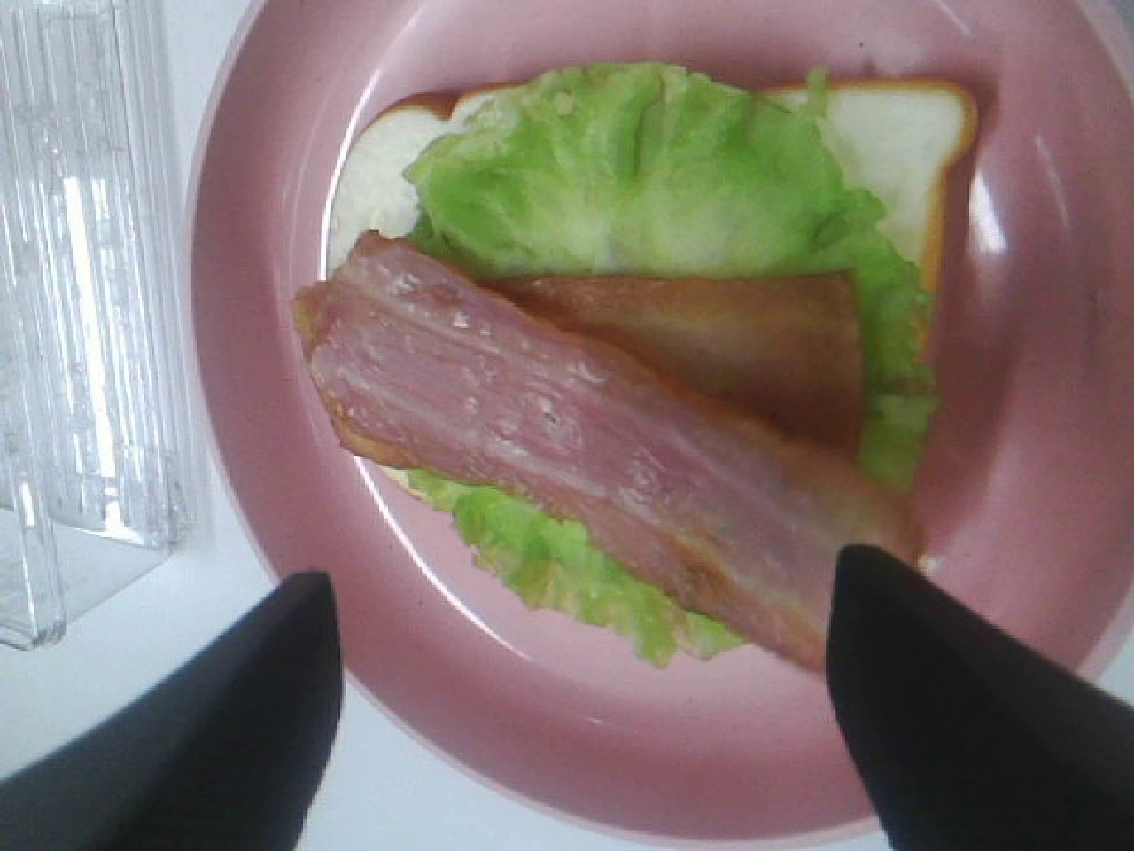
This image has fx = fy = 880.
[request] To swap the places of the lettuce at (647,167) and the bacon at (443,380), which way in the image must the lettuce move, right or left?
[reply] Left.
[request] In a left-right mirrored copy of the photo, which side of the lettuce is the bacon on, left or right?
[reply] Right.
